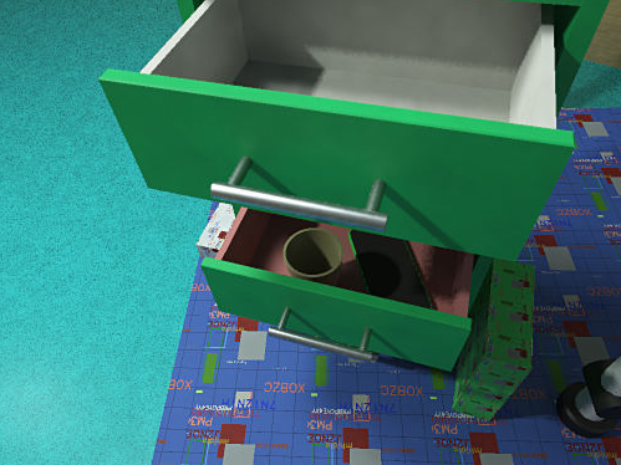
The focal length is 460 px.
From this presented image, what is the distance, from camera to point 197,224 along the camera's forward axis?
2023 mm

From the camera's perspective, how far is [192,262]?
1893 millimetres

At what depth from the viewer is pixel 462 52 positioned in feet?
1.324

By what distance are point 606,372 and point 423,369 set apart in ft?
0.840

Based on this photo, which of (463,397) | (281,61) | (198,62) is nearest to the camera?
(198,62)

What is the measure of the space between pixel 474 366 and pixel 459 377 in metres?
0.116

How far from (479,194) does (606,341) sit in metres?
0.677

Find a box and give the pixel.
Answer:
(497, 340)

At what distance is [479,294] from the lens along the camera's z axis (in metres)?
0.700

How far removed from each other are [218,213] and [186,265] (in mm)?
1016

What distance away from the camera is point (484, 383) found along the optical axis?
616 millimetres

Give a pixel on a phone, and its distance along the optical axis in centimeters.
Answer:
(388, 269), 57.6 centimeters

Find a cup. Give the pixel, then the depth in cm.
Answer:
(314,255), 56.3 cm

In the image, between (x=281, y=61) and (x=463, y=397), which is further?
(x=463, y=397)

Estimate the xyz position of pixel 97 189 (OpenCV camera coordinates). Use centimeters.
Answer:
(-102.0, -20.5, 219.1)

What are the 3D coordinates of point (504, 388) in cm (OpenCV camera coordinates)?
(25.4, 20.5, 61.0)

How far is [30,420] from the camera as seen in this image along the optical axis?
1.518 m

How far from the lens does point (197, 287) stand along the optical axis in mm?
883

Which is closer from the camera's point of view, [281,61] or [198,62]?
[198,62]

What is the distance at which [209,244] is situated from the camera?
0.890m
